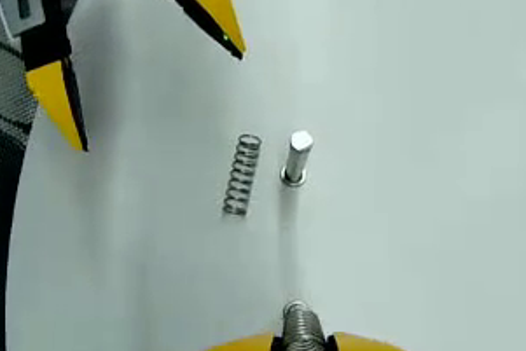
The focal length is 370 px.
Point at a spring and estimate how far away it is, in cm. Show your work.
Position in the image: (242, 172)
Edge pixels: (233, 213), (250, 134)
Size in the image = √((250 - 233)² + (213 - 134)²) = 81 px
Physical size ≈ 5.4 cm
Distance = focal length · physical size / size in the image = 370 · 5.4 / 81 = 24.7 cm
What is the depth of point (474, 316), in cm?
22.1
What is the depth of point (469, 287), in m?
0.229
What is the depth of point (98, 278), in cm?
20.5
